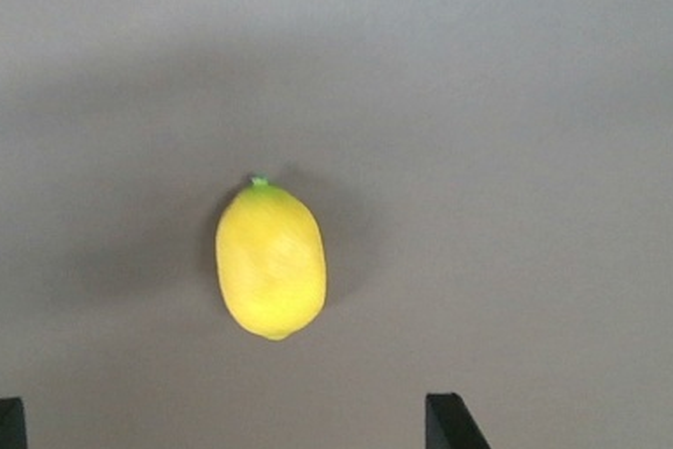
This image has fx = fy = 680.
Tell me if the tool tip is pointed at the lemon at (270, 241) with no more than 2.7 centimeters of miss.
Yes.
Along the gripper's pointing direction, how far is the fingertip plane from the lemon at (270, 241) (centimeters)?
19.8
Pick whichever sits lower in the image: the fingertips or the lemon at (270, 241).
The fingertips.
